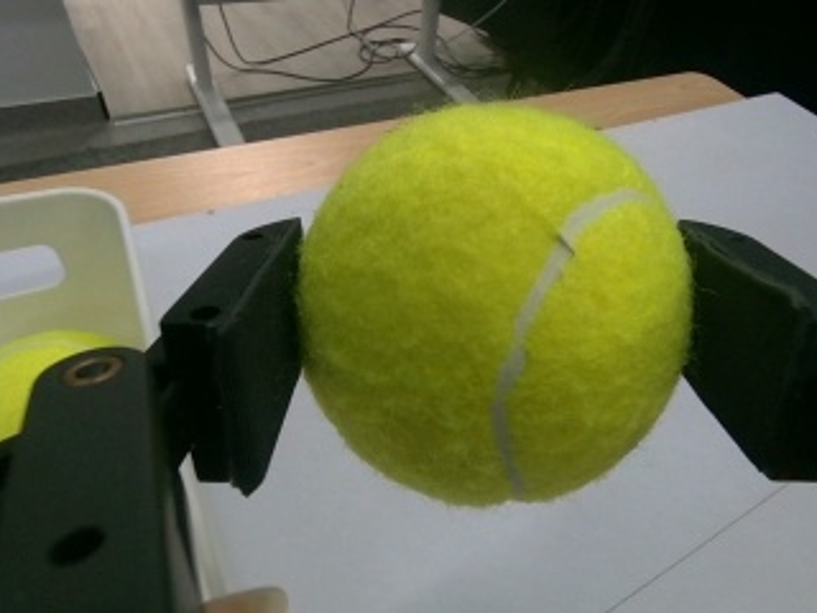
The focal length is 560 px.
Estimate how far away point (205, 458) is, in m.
0.077
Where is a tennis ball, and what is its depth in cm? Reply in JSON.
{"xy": [494, 292], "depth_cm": 6.3}
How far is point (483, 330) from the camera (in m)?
0.064
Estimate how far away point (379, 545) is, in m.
0.225
